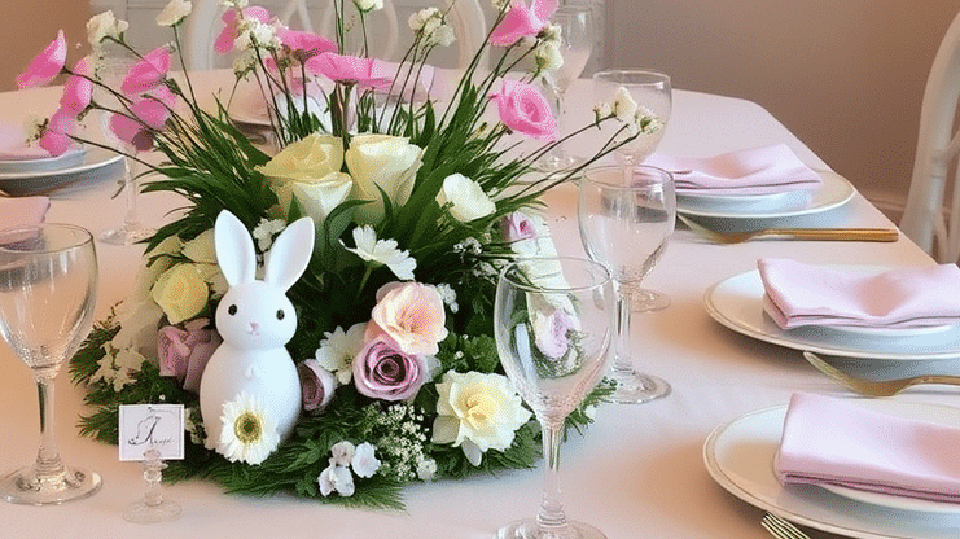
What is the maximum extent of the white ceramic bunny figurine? 0.16 m
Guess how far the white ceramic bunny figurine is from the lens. 1.77 m
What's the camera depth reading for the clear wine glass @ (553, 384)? 1.67 m
